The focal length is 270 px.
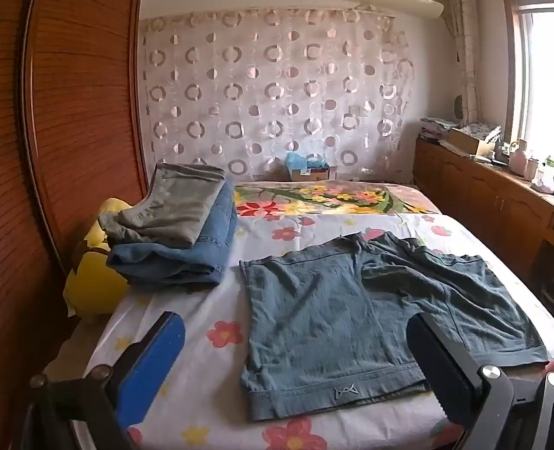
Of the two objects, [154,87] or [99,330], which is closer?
[99,330]

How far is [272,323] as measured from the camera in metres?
0.300

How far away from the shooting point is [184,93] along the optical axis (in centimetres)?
188.0

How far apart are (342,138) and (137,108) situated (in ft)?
5.199

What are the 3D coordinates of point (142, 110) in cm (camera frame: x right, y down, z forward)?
(-114.8, -97.8, 190.5)

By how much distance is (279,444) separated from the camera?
171mm

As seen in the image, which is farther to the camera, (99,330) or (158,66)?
(158,66)

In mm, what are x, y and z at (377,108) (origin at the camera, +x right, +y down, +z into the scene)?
(807, -973, 1944)

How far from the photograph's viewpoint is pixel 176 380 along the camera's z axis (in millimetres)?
229

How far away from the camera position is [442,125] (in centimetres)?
171.8

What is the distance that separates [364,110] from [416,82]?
578 millimetres

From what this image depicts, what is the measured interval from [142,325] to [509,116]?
7.588 ft

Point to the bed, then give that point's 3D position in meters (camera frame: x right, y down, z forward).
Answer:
(212, 427), at (-0.063, 0.180, 0.184)

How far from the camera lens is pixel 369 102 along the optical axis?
1.926 m

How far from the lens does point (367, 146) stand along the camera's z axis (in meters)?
2.088

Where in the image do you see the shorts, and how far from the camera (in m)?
(368,319), 0.300 m

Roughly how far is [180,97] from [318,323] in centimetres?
214.0

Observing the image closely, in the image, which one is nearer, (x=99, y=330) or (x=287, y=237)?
(x=287, y=237)

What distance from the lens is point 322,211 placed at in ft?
4.158
